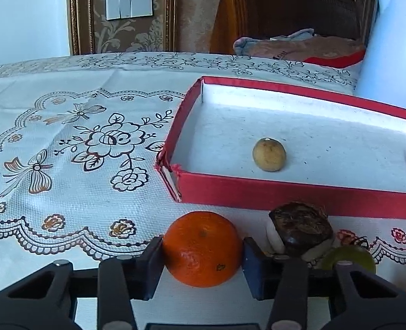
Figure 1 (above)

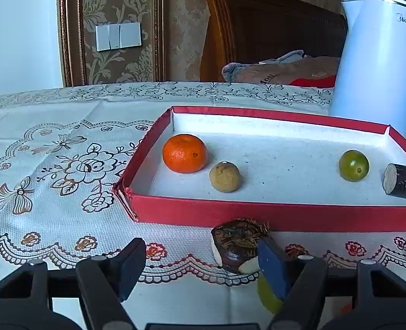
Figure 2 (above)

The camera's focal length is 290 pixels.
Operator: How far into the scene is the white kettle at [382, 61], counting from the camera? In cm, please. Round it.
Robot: about 35 cm
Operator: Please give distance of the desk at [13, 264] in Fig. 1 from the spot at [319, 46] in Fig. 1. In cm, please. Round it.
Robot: about 148 cm
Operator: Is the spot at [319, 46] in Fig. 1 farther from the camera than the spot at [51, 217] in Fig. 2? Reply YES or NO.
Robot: YES
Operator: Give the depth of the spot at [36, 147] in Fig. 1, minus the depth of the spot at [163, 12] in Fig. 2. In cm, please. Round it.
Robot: -74 cm
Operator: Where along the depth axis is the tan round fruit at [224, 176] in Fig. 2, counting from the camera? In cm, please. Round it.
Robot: about 25 cm
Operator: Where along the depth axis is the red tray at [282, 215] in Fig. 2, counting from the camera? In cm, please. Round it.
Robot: about 21 cm
